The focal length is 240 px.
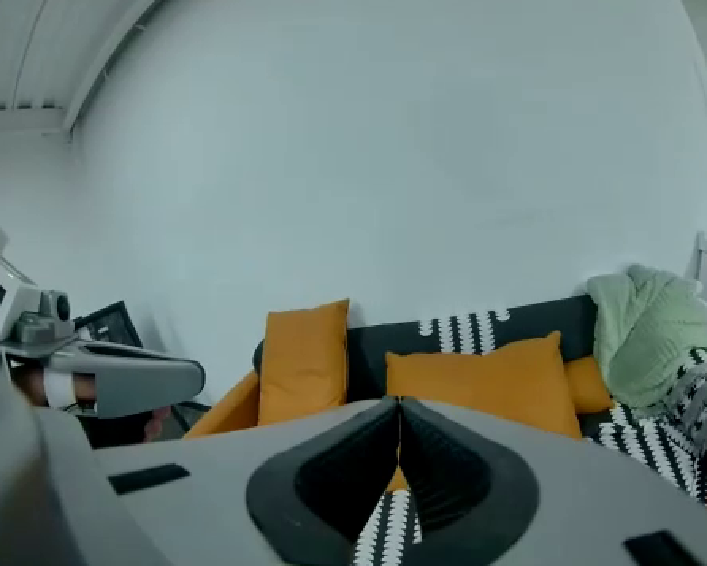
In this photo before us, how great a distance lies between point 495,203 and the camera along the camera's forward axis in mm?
634

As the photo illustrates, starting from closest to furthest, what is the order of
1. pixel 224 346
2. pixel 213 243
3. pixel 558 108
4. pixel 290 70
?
pixel 558 108 < pixel 290 70 < pixel 213 243 < pixel 224 346

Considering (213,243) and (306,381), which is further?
(213,243)

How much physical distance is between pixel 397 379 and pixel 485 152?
2.423ft

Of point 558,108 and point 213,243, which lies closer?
point 558,108

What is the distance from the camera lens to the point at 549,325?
610mm

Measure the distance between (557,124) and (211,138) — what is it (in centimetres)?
131.0

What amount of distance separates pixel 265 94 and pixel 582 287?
4.428 feet

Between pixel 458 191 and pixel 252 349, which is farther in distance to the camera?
pixel 252 349

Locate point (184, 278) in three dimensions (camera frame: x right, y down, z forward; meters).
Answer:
(-0.919, -0.023, 1.211)

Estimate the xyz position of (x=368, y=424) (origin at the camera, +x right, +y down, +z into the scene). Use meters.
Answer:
(0.004, 0.052, 0.082)

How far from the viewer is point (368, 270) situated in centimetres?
84.2

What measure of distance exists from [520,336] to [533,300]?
0.456ft

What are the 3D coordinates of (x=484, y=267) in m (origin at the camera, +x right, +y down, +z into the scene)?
(0.421, -0.052, 0.701)

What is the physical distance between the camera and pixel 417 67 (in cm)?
58.3

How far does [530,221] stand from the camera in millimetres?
607

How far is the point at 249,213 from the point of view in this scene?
0.937 metres

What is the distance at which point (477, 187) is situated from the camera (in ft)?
2.096

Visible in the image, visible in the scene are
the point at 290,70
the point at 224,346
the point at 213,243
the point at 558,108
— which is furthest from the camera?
the point at 224,346

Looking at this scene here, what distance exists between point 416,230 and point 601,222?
2.078 ft

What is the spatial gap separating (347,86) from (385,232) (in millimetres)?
514

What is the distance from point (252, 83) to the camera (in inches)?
30.21

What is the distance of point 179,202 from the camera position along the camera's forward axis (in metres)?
1.070
